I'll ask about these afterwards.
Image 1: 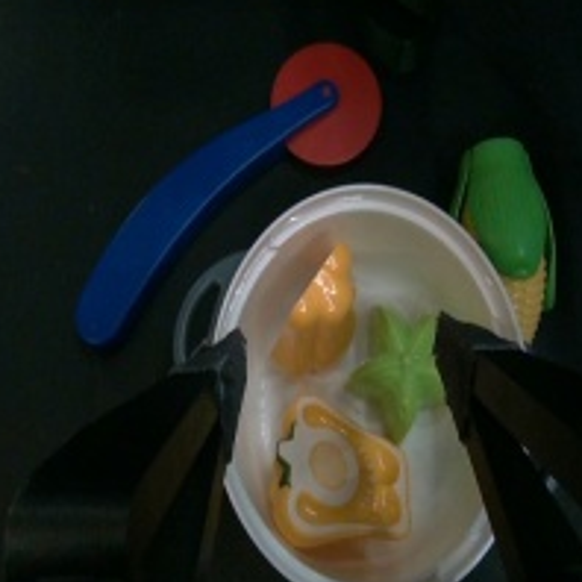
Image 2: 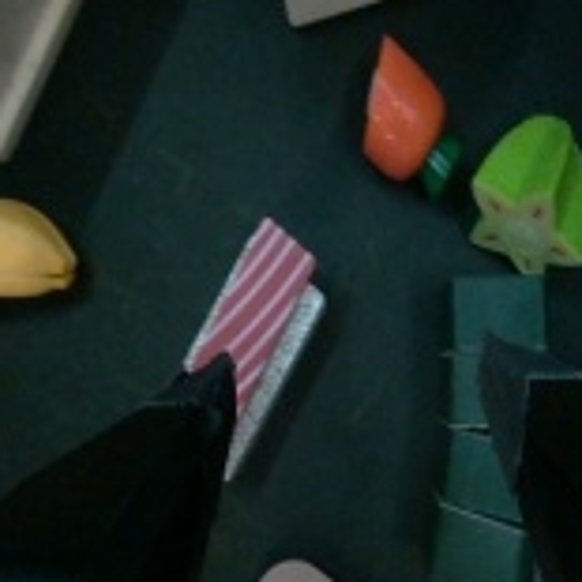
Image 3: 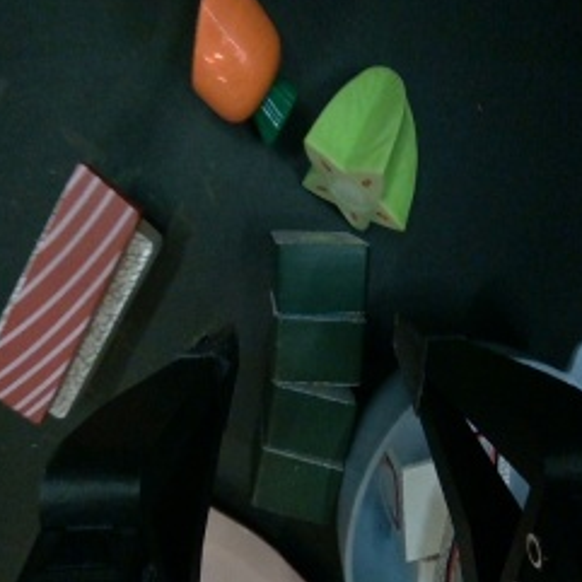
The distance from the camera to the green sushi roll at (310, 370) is 6 inches.
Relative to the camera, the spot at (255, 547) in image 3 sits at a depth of 8 inches.
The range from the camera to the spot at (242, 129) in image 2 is 11 inches.
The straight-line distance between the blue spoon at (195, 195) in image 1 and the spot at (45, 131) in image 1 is 4 inches.
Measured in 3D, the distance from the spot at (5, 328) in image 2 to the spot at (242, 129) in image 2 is 5 inches.
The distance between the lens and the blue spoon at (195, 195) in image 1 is 10 inches.
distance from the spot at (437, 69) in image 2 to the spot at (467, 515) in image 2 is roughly 6 inches
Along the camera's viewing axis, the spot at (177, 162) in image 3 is 7 inches out.
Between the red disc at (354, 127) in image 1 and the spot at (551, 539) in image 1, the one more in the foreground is the spot at (551, 539) in image 1.
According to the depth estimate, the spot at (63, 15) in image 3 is 6 inches from the camera.
